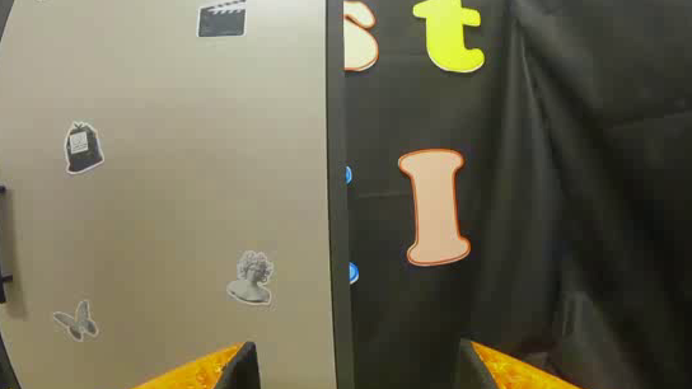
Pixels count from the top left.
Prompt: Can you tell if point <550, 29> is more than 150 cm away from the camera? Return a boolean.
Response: false

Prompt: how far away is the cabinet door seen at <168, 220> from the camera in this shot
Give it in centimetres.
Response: 33.2 cm

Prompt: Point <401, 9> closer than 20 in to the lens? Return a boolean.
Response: false

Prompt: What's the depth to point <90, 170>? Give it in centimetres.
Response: 31.7 cm

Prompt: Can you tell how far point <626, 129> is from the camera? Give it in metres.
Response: 0.539 m

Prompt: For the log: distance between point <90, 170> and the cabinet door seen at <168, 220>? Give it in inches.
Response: 3.6 in

